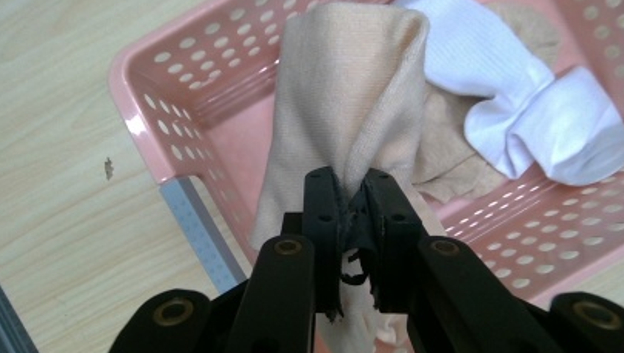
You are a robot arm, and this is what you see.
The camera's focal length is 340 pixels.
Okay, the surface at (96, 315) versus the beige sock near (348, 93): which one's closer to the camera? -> The beige sock near (348, 93).
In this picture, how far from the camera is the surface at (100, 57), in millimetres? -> 246 millimetres.
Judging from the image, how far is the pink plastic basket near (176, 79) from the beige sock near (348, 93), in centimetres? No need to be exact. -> 14 centimetres.
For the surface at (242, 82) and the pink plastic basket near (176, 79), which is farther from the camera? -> The surface at (242, 82).
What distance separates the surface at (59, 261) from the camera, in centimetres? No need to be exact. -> 25 centimetres.
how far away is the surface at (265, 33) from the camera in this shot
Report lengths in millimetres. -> 211 millimetres.
